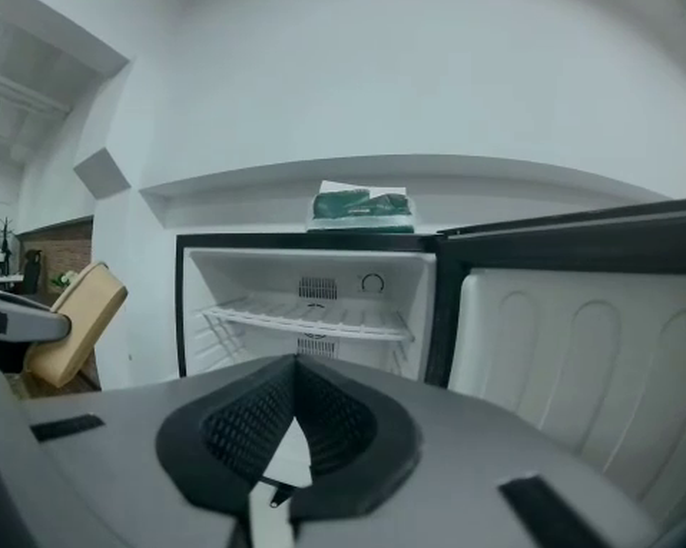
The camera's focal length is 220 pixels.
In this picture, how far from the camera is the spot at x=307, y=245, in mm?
About 274mm.

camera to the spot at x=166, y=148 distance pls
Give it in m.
About 0.57m.

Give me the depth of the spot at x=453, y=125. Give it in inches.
About 19in.

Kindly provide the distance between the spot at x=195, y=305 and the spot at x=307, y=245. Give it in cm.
About 24cm.

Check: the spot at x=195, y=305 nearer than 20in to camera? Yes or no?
Yes.

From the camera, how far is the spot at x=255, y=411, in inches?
About 3in.

